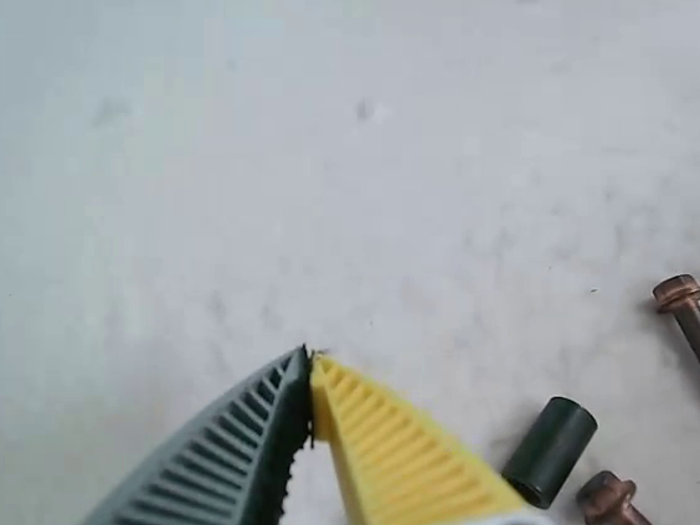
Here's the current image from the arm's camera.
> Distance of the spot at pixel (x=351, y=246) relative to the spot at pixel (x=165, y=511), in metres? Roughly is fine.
0.17 m
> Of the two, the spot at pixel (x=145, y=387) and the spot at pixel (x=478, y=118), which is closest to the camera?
the spot at pixel (x=145, y=387)
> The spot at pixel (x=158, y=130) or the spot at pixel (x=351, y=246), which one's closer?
the spot at pixel (x=351, y=246)
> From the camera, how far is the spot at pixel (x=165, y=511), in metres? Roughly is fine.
0.09 m
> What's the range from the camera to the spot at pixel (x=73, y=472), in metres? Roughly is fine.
0.20 m
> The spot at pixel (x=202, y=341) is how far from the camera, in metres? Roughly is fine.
0.23 m
